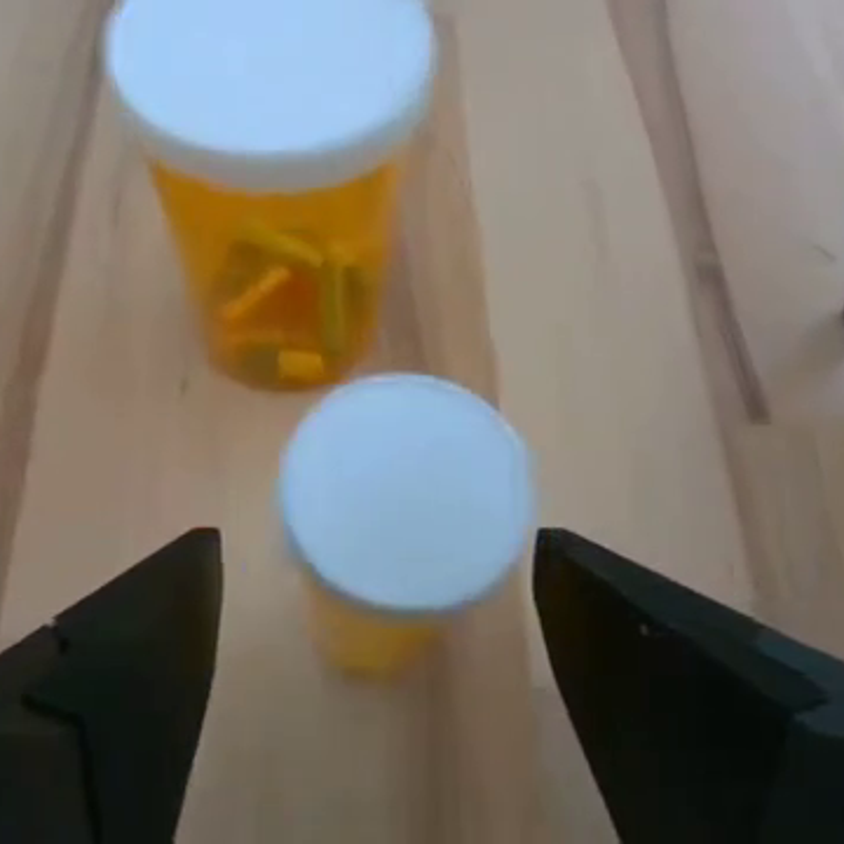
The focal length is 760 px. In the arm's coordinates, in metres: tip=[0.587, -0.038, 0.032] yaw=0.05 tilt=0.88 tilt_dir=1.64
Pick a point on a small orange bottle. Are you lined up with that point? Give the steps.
Small orange bottle: at (404, 514)
Going straight down, the gripper lands at: (390, 555)
Error right in the picture: about -0.001 m
Error up in the picture: about -0.008 m, after correcting for the viewing angle (in raw pixels, the point is above the landing spot)
Picture right, in the arm's axes = (cos(yaw), sin(yaw)) = (cos(0.05), sin(0.05)) = (0.999, 0.050)
Picture up, in the arm's axes = (-sin(yaw), cos(yaw)) = (-0.050, 0.999)
Move = error right * picture right + error up * picture up = -0.001 * (0.999, 0.050) + (-0.008) * (-0.050, 0.999) = (-0.001, -0.008) m
Goal = tip + move = (0.587, -0.038) + (-0.001, -0.008) = (0.586, -0.046) m
Length of the move = sqrt((-0.001)^2 + (-0.008)^2) = 0.008 m
Lined up (within 0.02 m)? 0.008 < 0.02, so yes
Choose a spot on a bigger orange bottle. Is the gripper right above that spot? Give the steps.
Bigger orange bottle: at (268, 141)
Going straight down, the gripper lands at: (390, 555)
Error right in the picture: about -0.016 m
Error up in the picture: about 0.040 m
Picture right, in the arm's axes = (cos(yaw), sin(yaw)) = (cos(0.05), sin(0.05)) = (0.999, 0.050)
Picture up, in the arm's axes = (-sin(yaw), cos(yaw)) = (-0.050, 0.999)
Move = error right * picture right + error up * picture up = -0.016 * (0.999, 0.050) + 0.040 * (-0.050, 0.999) = (-0.018, 0.039) m
Goal = tip + move = (0.587, -0.038) + (-0.018, 0.039) = (0.569, 0.001) m
Length of the move = sqrt((-0.018)^2 + 0.039^2) = 0.043 m
Lined up (within 0.02 m)? 0.043 >= 0.02, so no
